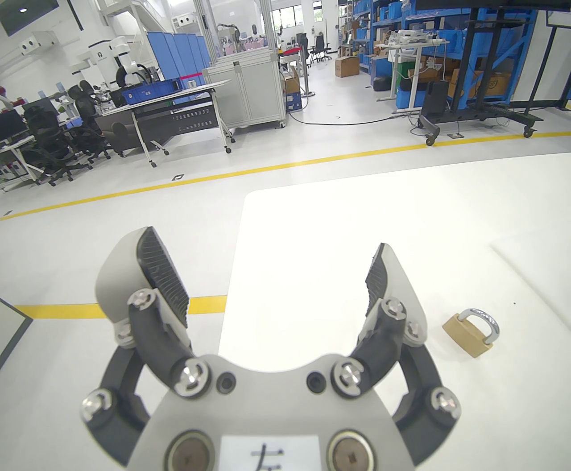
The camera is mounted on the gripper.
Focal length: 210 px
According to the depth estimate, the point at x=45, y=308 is 1.4 m from the camera.
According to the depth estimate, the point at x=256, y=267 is 0.4 m from the camera.
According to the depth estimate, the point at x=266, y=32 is 2.4 m from the camera.
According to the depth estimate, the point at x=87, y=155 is 3.9 m from the camera.
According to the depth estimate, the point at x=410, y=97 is 2.7 m from the camera.
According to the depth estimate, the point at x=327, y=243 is 0.4 m from the camera.
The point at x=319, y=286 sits 0.3 m from the camera.
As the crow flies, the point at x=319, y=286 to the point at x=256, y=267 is 0.1 m.
